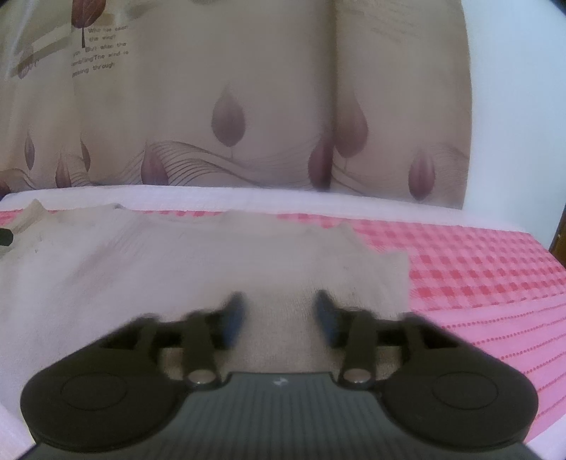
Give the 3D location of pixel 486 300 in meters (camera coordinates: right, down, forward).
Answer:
(0.194, 0.061, 0.192)

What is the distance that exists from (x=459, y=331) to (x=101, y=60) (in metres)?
0.56

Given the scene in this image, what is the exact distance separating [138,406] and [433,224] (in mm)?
377

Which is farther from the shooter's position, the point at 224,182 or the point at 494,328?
the point at 224,182

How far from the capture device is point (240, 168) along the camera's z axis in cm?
39.4

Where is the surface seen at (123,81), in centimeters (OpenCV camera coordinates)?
(-25.2, -24.5, 30.8)

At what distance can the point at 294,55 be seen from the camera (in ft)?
0.99

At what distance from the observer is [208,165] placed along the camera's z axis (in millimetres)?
393

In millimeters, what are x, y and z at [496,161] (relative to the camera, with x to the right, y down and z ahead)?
(394, -139, 355)

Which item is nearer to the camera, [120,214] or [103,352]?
[103,352]

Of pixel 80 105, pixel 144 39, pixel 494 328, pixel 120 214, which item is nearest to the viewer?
pixel 494 328

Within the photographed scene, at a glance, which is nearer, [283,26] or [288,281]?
[288,281]

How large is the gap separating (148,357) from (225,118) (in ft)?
1.20

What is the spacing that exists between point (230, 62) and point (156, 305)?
13.08 inches

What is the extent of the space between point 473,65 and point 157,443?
510mm

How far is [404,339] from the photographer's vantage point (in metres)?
0.07

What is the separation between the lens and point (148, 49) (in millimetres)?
289

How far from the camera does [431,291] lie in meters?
0.21

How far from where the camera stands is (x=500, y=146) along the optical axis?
13.39 inches

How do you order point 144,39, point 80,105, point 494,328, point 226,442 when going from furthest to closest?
point 80,105 → point 144,39 → point 494,328 → point 226,442

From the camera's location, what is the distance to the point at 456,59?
267 mm

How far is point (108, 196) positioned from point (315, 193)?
33.1 cm

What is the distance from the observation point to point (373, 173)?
36.1 cm
